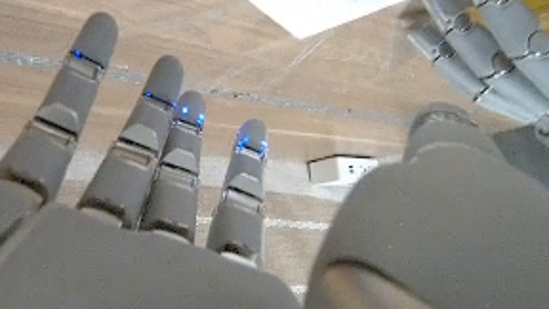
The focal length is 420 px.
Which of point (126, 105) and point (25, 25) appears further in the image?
point (126, 105)

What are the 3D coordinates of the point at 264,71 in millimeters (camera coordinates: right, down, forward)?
(-11, -65, 359)

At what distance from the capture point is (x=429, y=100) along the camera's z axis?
1.714 ft

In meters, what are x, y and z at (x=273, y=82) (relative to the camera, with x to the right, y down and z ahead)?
(-0.003, -0.061, 0.391)

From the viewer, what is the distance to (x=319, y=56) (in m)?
0.34

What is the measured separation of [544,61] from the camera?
10.66 inches

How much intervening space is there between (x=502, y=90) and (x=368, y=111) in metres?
0.24

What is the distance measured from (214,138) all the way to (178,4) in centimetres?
34.1

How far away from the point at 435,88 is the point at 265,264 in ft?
1.34

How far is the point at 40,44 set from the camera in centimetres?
25.7

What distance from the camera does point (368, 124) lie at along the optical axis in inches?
23.95

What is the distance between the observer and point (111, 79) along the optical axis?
32.7cm

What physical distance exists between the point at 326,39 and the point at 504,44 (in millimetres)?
108

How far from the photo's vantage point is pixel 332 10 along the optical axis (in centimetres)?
16.3

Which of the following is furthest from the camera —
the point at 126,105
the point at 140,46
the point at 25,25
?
the point at 126,105

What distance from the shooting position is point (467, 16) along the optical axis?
11.26 inches

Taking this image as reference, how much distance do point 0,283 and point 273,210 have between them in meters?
0.74

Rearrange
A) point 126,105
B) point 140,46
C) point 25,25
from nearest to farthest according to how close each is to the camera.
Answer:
point 25,25 → point 140,46 → point 126,105

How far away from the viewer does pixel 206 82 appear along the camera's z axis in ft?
1.20

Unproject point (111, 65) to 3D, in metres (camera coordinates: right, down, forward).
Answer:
(-0.124, -0.062, 0.302)

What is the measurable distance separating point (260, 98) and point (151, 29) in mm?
183
